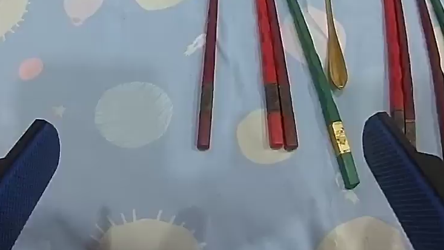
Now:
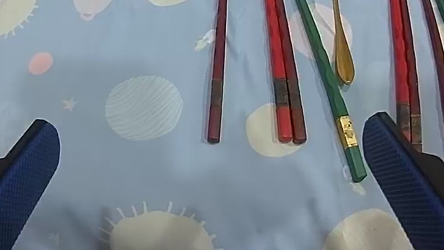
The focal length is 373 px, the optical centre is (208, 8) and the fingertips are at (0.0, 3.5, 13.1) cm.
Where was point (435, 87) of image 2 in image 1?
[430, 91]
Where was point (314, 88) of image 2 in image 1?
[306, 93]
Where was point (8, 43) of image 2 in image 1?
out of view
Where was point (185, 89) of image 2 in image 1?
[175, 95]
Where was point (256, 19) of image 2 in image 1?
[247, 23]
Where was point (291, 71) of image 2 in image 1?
[283, 76]
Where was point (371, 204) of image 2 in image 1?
[364, 212]
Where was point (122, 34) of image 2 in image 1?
[112, 39]
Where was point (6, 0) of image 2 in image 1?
out of view
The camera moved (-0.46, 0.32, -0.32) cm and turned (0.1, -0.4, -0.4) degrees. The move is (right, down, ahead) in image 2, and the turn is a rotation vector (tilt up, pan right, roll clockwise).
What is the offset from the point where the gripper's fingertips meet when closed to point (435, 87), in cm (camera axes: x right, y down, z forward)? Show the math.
In image 1: (430, 91)
Lens distortion: too large to triangulate
Depth by eye: about 21.0 cm
Right of the camera: about 15.0 cm
Down from the camera: about 5.2 cm
From the fingertips = (right, down, depth) - fingertips = (15.0, 5.2, 21.0) - (0.0, 3.5, 13.1) = (15.0, 1.7, 7.9) cm
Is that point where the fingertips would close? no
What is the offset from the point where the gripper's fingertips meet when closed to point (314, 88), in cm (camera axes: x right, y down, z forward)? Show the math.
In image 1: (306, 93)
Lens distortion: small
Without the rotation = (306, 93) rotated by (-0.1, 0.4, 0.4) degrees = (308, 95)
Disparity in y = 95 - 88 = 7 px, too small to triangulate
Depth by eye: about 22.2 cm
Right of the camera: about 6.6 cm
Down from the camera: about 4.9 cm
From the fingertips = (right, down, depth) - fingertips = (6.6, 4.9, 22.2) - (0.0, 3.5, 13.1) = (6.6, 1.4, 9.1) cm
Is that point where the fingertips would close? no
